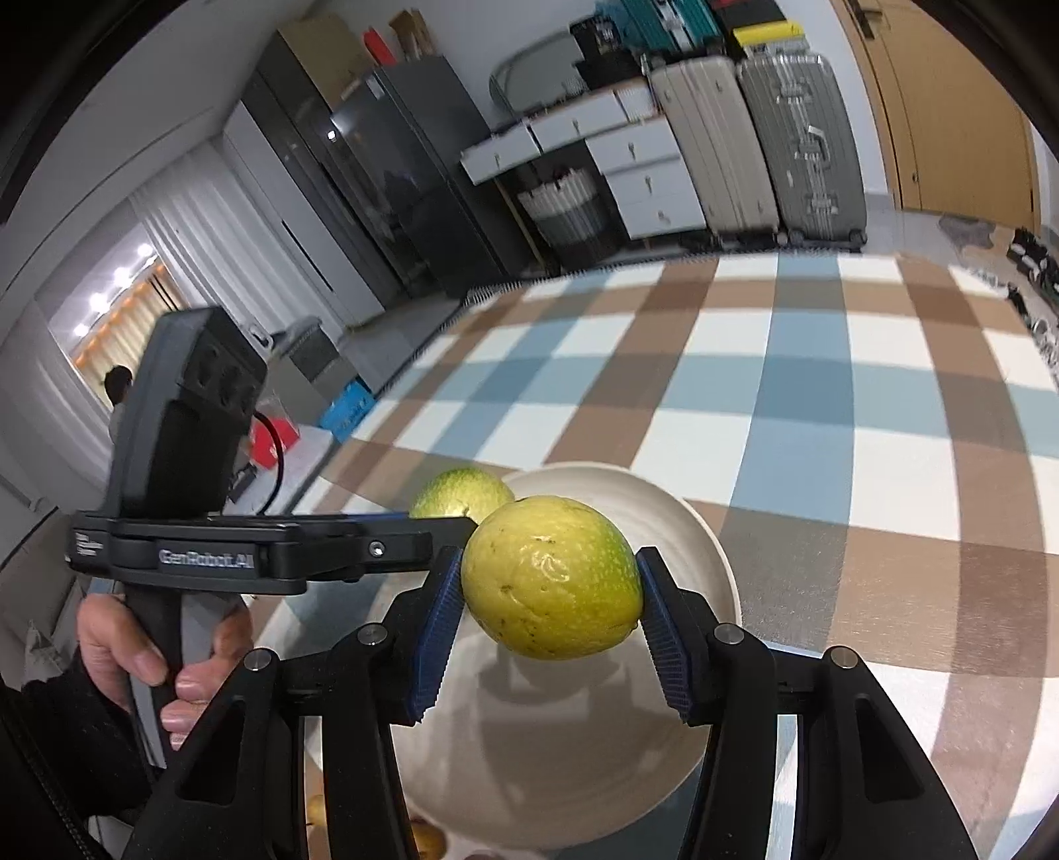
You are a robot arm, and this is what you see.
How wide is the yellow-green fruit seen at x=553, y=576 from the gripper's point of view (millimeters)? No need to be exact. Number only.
48
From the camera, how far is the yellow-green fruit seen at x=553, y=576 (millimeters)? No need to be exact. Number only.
98
